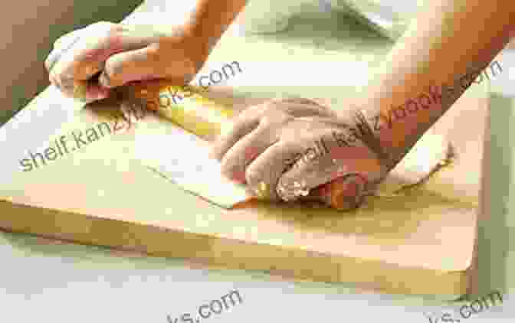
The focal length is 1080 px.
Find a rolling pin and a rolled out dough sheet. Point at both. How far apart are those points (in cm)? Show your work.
Rolling pin: at (212, 125), depth ≈ 104.6 cm
Rolled out dough sheet: at (232, 194), depth ≈ 95.4 cm
Offset across the image ≈ 6.7 cm
Depth offset = 104.6 − 95.4 = 9.2 cm
Distance = √(offset across the image² + depth offset²) = √(6.7² + 9.2²) = 11.4 cm
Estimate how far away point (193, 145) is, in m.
1.041
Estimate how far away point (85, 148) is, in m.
1.031
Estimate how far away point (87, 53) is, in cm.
108.9
